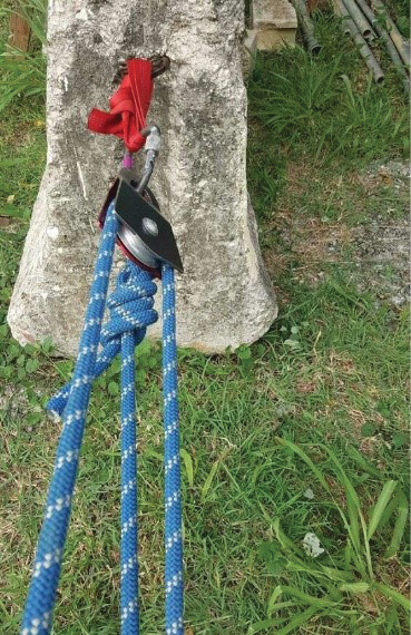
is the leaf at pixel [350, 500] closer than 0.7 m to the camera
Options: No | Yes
No
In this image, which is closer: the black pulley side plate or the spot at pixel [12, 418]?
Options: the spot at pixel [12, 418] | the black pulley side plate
the black pulley side plate
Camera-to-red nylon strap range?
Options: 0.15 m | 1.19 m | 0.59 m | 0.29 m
1.19 m
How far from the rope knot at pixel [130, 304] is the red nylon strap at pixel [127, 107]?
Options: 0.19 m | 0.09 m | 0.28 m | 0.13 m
0.28 m
